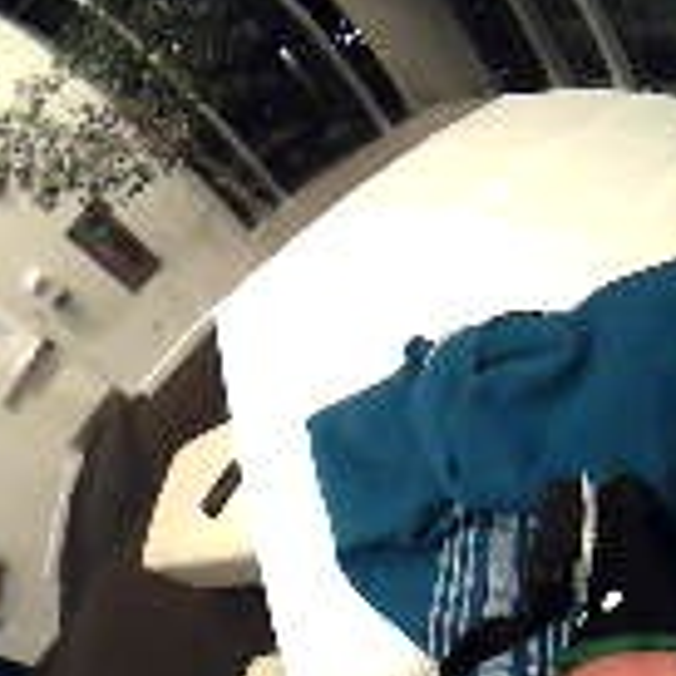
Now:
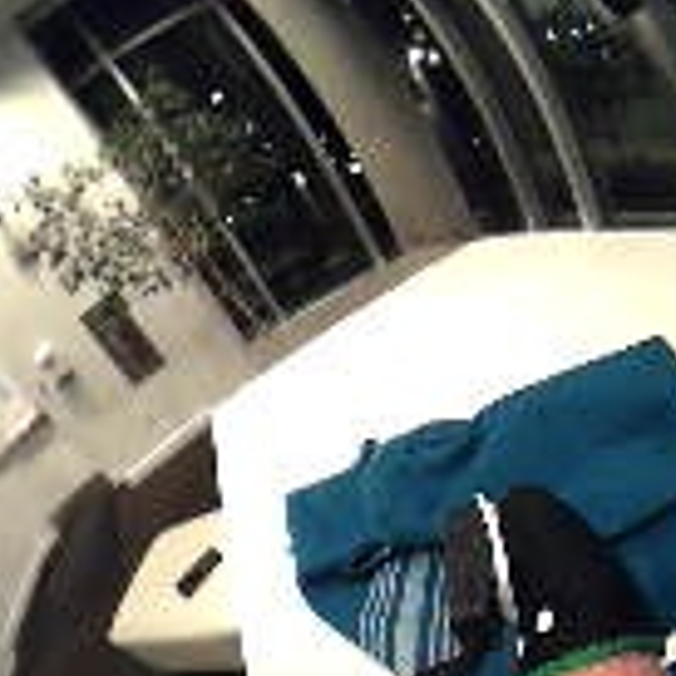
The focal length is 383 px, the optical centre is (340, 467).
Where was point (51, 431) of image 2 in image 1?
[58, 356]
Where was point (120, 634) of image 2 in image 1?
[153, 558]
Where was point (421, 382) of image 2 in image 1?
[471, 259]
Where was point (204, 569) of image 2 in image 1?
[227, 488]
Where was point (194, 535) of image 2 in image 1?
[213, 450]
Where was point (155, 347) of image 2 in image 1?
[149, 248]
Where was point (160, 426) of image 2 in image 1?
[168, 330]
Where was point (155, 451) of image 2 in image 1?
[166, 357]
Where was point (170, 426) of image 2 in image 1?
[179, 328]
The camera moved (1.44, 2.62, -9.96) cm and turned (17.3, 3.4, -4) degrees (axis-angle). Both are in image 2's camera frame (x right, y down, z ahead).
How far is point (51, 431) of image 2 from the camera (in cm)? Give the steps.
In image 1: (58, 356)
Lens distortion: too large to triangulate
Depth by eye ~ 266.4 cm
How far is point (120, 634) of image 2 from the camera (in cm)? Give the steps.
In image 1: (153, 558)
Lens distortion: too large to triangulate
Depth by eye ~ 95.4 cm
